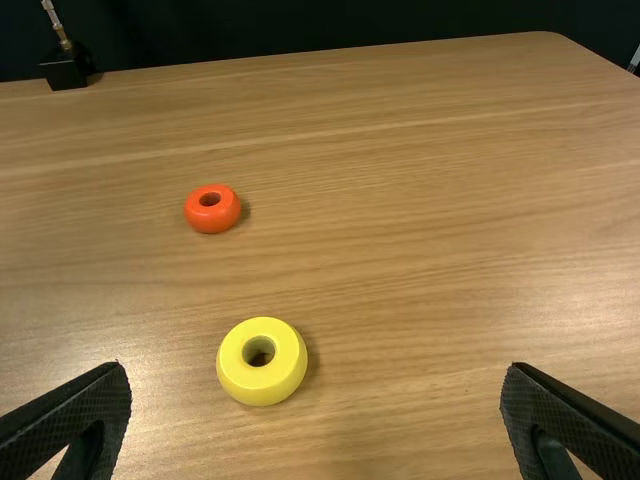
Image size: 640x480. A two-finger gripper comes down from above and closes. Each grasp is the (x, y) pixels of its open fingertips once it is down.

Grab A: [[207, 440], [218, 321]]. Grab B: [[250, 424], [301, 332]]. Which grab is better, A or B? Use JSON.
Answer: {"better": "B", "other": "slips"}

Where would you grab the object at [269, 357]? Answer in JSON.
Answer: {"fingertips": [[201, 390], [324, 349]]}

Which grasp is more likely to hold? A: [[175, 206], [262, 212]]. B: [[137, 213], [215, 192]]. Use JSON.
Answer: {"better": "A", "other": "slips"}

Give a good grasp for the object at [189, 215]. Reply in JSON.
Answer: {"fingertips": [[173, 225], [254, 204]]}

